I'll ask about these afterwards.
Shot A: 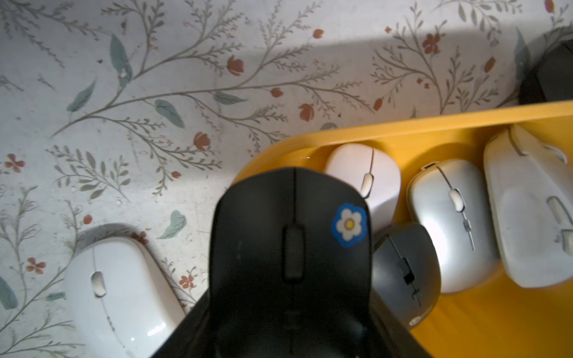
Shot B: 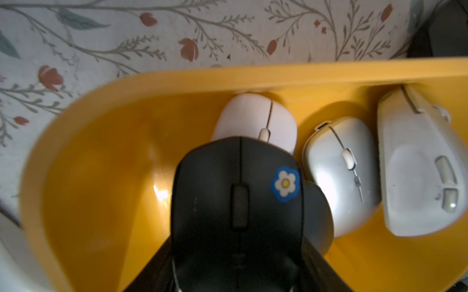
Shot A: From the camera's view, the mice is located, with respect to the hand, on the left.
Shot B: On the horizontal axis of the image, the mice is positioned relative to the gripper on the right.
